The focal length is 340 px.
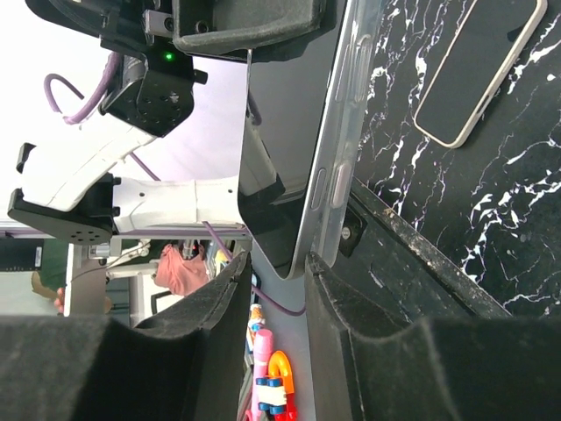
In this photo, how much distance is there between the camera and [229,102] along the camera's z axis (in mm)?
744

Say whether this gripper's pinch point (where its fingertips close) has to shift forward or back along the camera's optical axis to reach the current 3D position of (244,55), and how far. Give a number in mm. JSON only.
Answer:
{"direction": "forward", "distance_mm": 19}

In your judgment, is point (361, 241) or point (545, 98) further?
point (361, 241)

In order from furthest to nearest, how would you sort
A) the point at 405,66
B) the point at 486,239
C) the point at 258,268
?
the point at 258,268, the point at 405,66, the point at 486,239

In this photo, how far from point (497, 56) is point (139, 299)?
2.890 meters

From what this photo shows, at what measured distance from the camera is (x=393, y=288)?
1.497 feet

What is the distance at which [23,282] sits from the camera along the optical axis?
2955 millimetres

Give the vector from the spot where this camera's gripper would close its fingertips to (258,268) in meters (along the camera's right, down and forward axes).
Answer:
(-0.056, 0.118, 0.720)

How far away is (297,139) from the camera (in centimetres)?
12.9

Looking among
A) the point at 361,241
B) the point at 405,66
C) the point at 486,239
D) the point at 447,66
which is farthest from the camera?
the point at 361,241

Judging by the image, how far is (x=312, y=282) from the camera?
110mm

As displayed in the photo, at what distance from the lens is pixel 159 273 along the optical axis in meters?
1.433

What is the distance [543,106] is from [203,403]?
14.39 inches

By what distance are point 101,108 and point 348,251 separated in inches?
15.28

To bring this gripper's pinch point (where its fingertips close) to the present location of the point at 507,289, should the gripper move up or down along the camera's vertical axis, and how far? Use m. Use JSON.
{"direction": "down", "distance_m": 0.052}

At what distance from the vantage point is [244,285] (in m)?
0.118

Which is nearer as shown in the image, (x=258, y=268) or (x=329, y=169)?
(x=329, y=169)

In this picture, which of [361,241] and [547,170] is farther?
[361,241]

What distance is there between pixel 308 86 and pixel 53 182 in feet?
1.158

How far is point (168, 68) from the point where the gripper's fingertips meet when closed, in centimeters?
19.0

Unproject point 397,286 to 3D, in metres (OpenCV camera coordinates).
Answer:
(0.153, 0.095, 0.449)

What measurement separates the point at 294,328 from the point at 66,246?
26.65 inches

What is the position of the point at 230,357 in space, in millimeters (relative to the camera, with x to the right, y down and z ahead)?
(-13, 36, 87)

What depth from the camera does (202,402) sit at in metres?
0.066

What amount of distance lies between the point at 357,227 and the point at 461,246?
175 millimetres

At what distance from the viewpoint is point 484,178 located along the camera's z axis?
347mm

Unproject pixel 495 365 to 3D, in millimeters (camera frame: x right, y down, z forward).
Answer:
(20, 14, 32)
